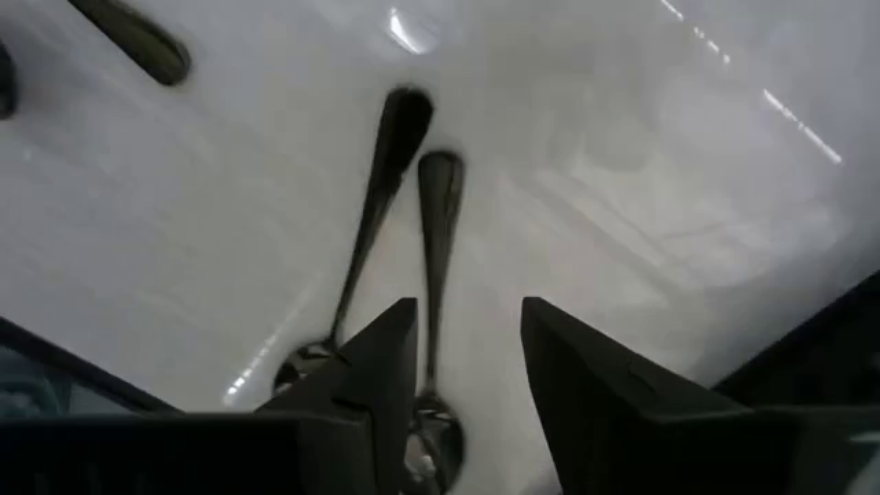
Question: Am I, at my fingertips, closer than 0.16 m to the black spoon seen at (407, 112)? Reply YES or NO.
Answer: YES

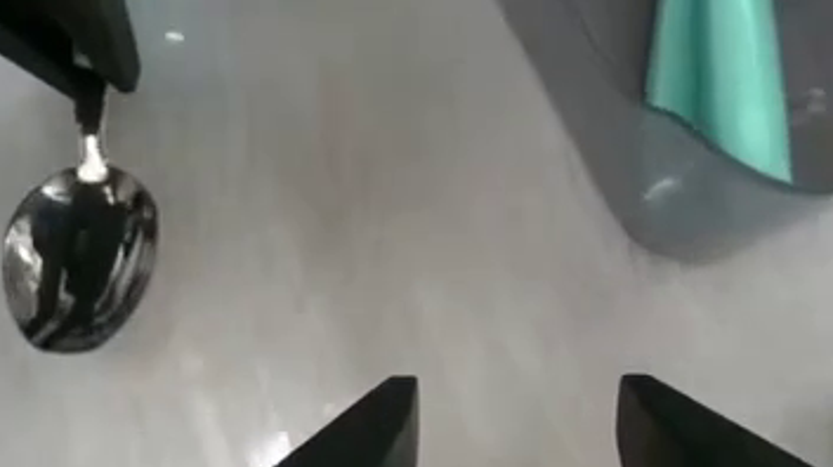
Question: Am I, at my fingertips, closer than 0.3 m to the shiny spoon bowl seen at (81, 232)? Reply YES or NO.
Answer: YES

